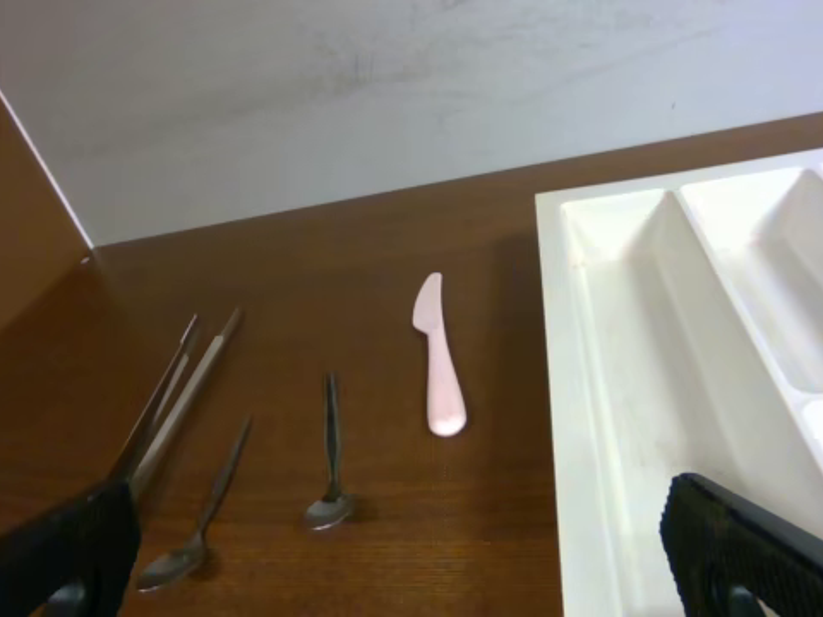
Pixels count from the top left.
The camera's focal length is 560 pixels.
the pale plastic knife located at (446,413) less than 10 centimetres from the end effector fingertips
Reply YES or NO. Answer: NO
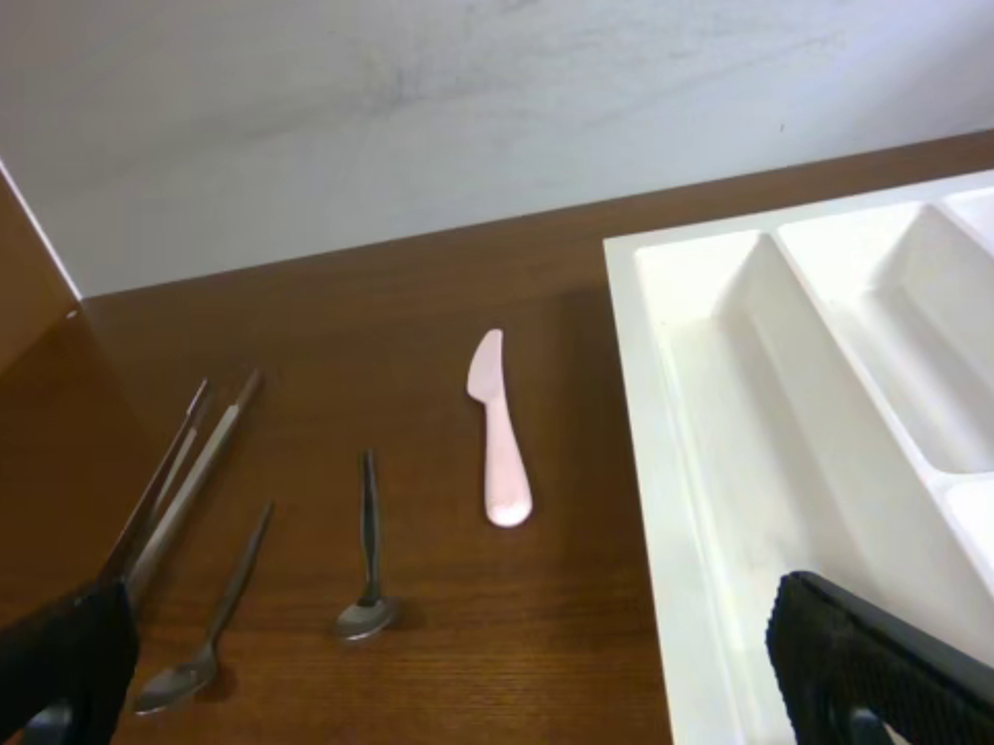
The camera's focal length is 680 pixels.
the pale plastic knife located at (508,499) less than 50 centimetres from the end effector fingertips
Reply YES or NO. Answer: YES
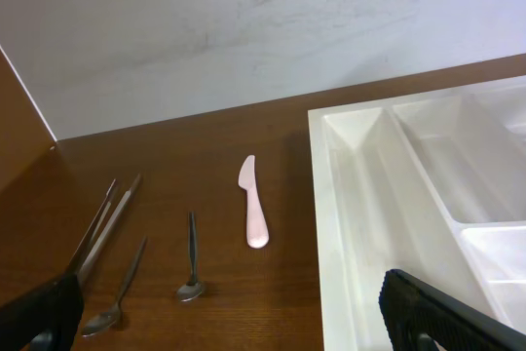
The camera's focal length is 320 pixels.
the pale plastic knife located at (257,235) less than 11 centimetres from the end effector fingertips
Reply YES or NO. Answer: NO
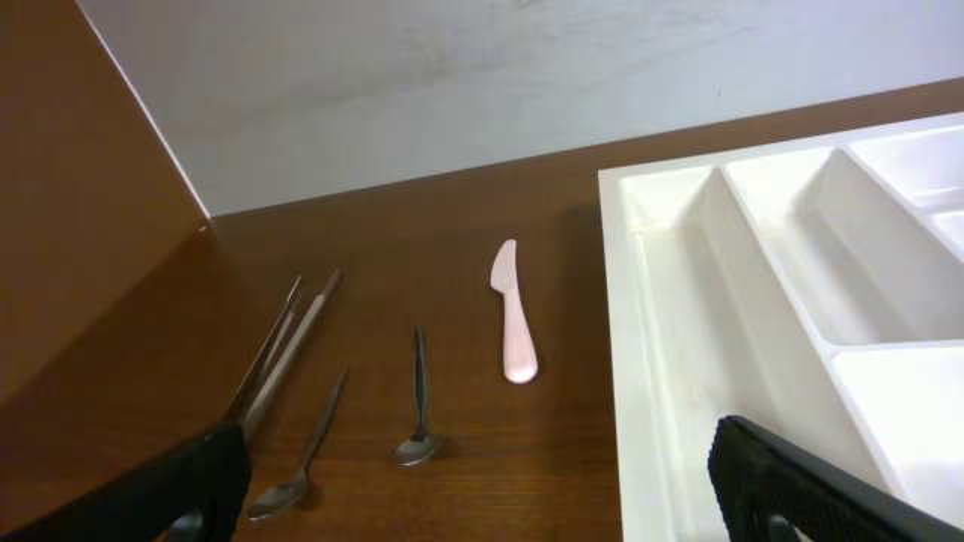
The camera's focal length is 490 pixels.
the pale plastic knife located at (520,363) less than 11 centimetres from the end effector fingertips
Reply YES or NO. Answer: NO
